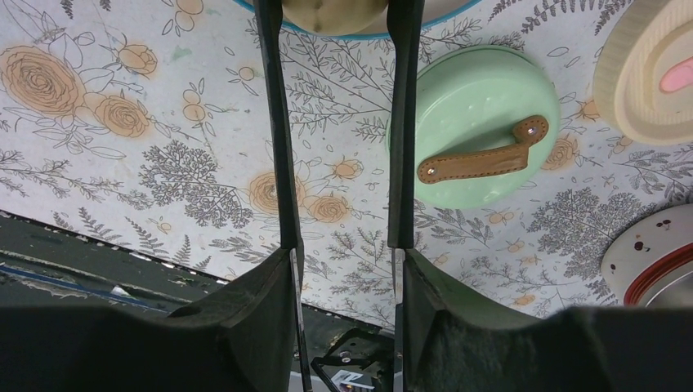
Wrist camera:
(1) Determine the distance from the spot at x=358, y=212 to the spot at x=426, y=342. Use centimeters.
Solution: They're about 19.6 cm apart.
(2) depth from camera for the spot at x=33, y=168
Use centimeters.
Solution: About 22.8 cm.
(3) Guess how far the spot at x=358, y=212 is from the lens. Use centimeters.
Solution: Maybe 27.7 cm.
